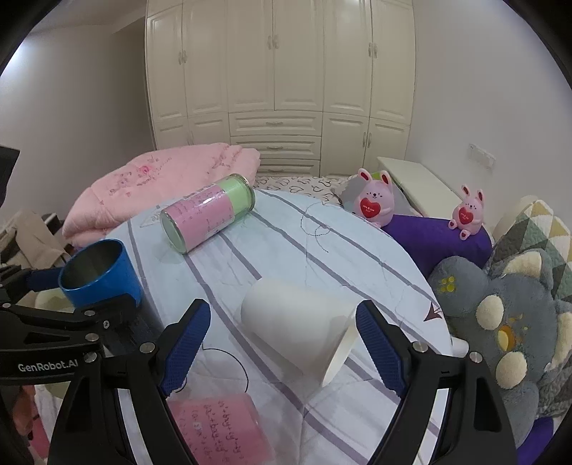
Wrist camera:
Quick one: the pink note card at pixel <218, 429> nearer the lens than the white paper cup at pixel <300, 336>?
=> yes
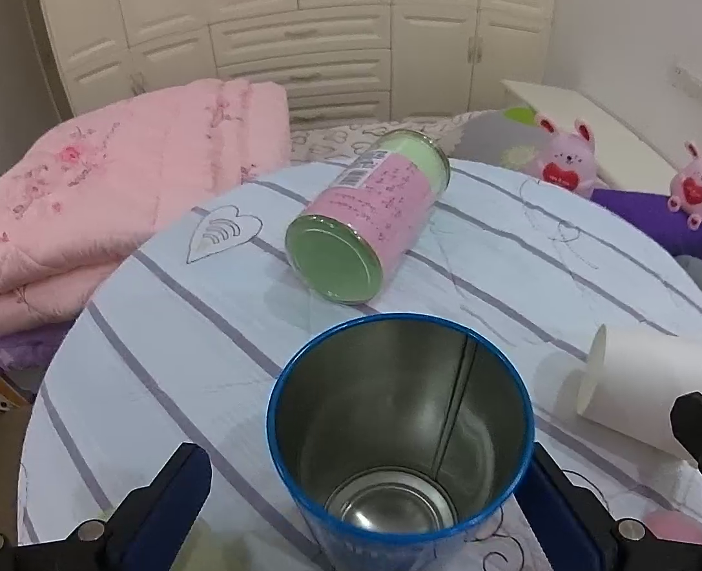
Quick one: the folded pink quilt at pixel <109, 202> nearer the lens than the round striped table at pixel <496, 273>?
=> no
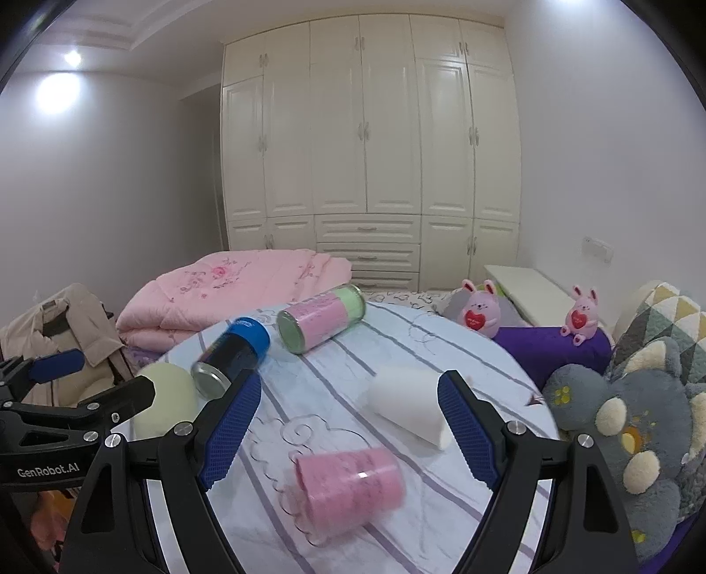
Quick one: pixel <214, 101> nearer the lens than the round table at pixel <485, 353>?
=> no
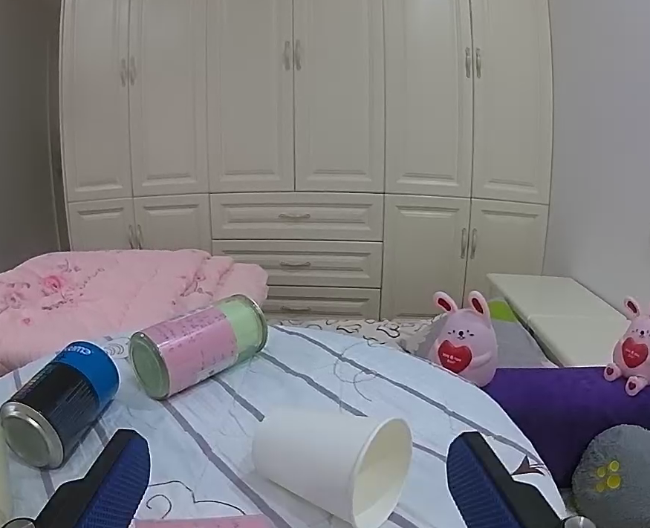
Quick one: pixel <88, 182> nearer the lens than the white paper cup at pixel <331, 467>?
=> no
